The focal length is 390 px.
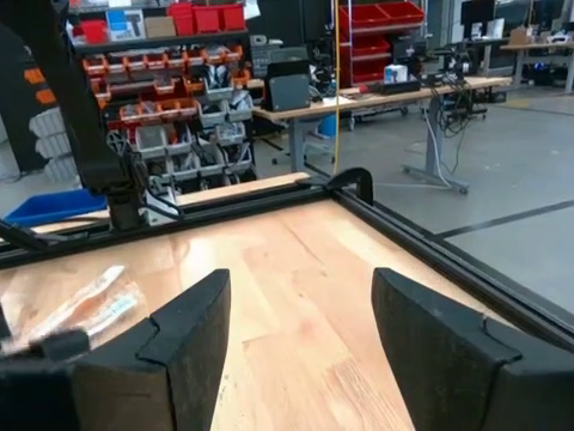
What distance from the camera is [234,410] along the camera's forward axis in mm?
315

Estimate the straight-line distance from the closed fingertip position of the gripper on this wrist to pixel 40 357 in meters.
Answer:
0.26

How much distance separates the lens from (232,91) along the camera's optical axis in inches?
83.85

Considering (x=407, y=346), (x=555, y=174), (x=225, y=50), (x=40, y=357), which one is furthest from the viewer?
(x=555, y=174)

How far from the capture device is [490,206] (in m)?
2.64

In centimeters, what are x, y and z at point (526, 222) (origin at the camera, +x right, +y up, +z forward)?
(143.9, -4.0, 240.9)

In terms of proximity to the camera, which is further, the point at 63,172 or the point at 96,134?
the point at 63,172

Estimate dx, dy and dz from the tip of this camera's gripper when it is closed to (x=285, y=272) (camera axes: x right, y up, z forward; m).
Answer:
(-0.007, -0.055, 0.393)

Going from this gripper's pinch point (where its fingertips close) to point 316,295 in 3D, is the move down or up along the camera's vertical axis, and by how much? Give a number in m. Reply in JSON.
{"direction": "down", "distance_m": 0.074}

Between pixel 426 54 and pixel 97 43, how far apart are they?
2.36m

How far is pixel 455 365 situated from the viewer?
6.9 centimetres

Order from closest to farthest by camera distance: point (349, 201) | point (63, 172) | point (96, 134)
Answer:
1. point (96, 134)
2. point (349, 201)
3. point (63, 172)

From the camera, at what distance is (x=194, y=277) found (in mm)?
509

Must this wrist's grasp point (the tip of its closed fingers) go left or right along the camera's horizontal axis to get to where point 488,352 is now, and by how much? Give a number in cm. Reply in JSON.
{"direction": "right", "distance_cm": 2.8}

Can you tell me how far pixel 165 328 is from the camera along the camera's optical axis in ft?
0.22

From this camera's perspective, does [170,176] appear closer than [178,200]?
No

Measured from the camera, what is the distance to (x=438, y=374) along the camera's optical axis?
0.246 feet

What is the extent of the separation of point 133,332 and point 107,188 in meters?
0.59

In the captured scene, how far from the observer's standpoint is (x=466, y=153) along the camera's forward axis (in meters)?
3.73

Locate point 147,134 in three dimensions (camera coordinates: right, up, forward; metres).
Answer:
(-0.778, 0.449, 2.100)

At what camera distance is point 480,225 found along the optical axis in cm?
240.4

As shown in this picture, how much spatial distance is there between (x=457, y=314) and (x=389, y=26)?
5.37 m

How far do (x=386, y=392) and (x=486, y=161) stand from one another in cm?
365.1

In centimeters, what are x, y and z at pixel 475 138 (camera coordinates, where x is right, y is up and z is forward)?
(196.1, 80.8, 416.3)

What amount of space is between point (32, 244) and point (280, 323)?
42.6 cm

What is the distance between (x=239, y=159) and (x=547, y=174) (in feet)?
7.92

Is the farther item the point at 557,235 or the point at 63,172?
the point at 63,172
